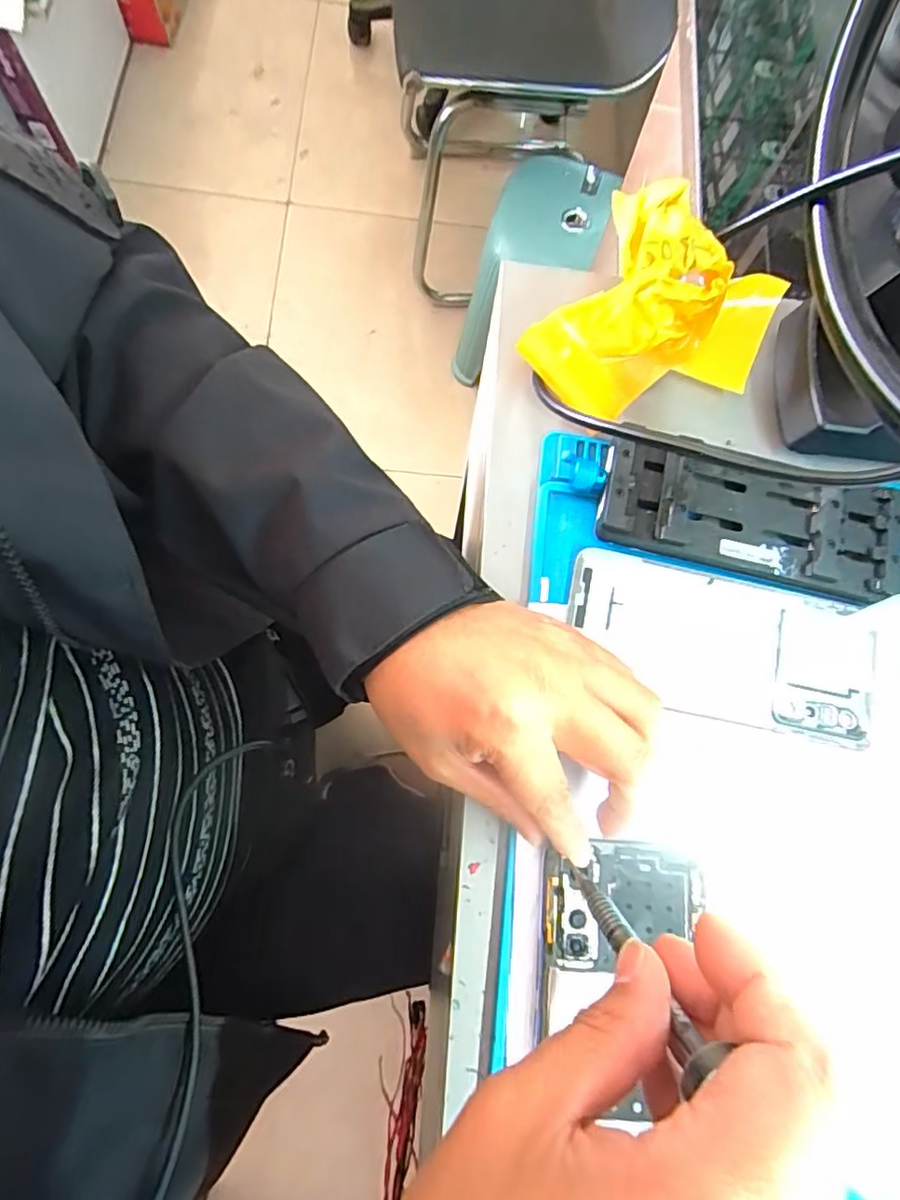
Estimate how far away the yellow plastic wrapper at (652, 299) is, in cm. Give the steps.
Endpoints: (689, 183), (552, 395)
Actual size ~ 12.9 cm
Apparent size = sqrt((689 - 552)**2 + (395 - 183)**2) = 252 px
Focal length ~ 590 px
Distance from the camera = focal length * actual size / apparent size = 590 * 12.9 / 252 = 30.2 cm
